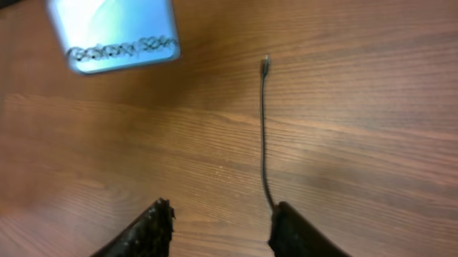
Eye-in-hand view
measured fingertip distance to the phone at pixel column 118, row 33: 0.135 meters
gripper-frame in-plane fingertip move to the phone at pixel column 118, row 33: 0.073 meters to the left, 0.065 meters up
